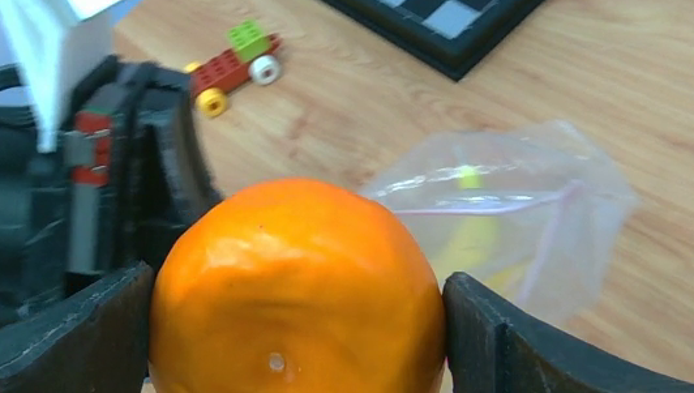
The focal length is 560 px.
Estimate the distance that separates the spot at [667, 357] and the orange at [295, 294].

The distance is about 36.1 centimetres.

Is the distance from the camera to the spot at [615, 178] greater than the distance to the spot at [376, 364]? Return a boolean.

True

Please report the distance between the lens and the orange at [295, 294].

Roughly 11.4 centimetres from the viewpoint.

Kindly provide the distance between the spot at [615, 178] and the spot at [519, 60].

Looks like 14.5 centimetres.

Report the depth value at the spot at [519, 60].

I'd estimate 52.8 centimetres.

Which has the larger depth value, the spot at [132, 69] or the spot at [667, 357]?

That would be the spot at [667, 357].

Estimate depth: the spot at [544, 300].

41.6 centimetres from the camera.

